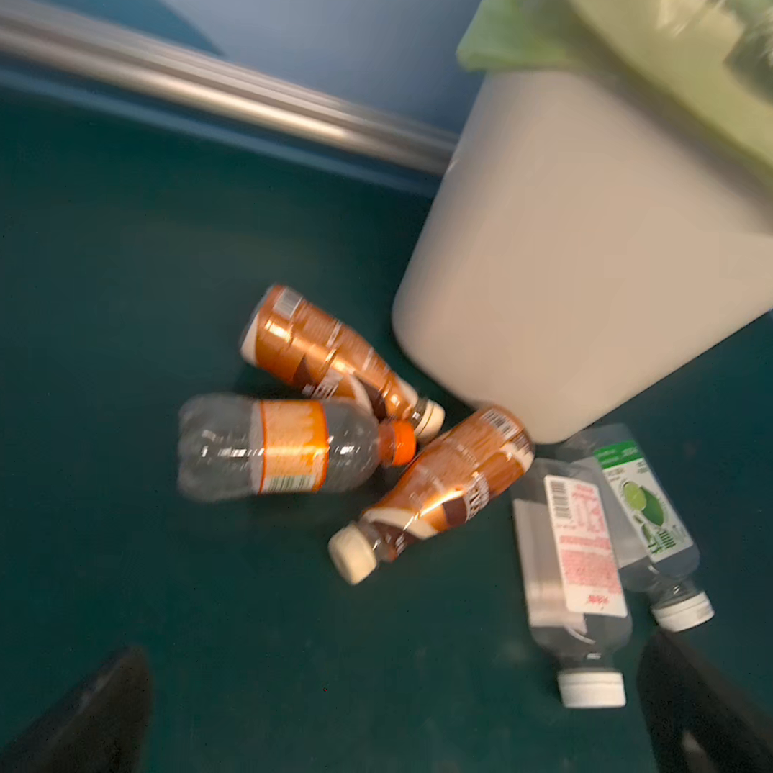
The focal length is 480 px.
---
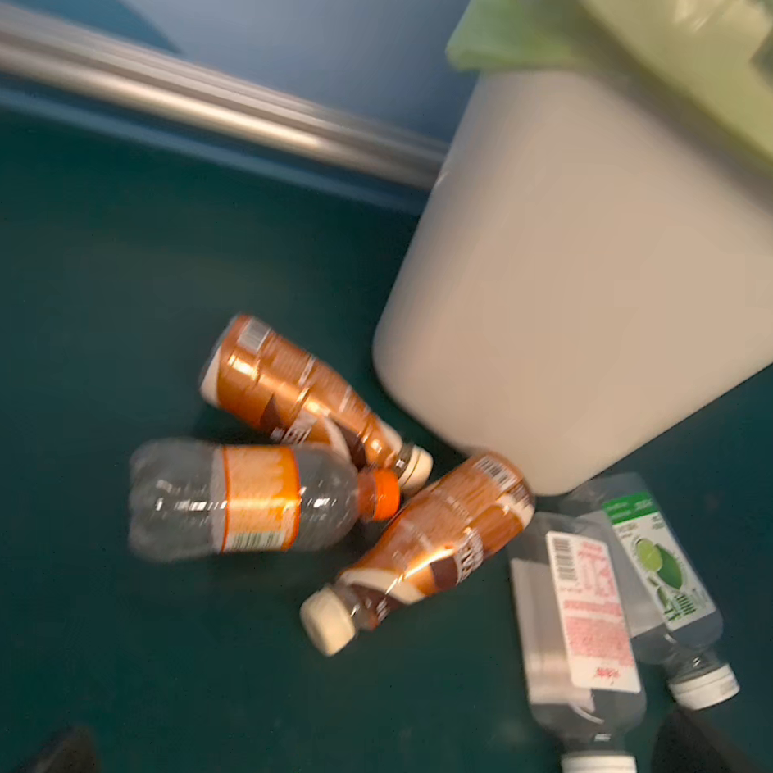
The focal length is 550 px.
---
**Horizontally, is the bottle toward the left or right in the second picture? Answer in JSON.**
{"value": "left"}

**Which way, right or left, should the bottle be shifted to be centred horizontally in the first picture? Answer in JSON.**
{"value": "right"}

